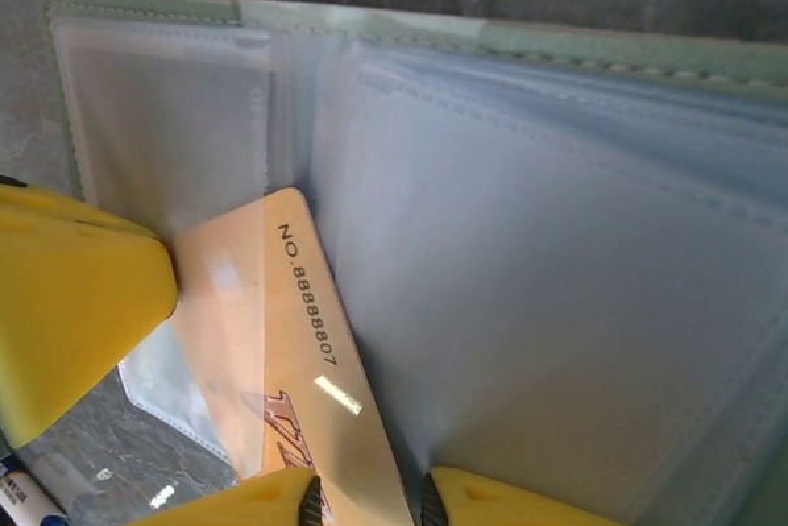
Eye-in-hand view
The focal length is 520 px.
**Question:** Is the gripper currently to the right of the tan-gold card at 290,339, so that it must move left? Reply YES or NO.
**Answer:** YES

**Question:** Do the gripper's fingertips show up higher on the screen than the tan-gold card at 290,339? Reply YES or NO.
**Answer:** NO

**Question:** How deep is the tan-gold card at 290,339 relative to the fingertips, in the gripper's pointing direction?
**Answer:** 0.015 m

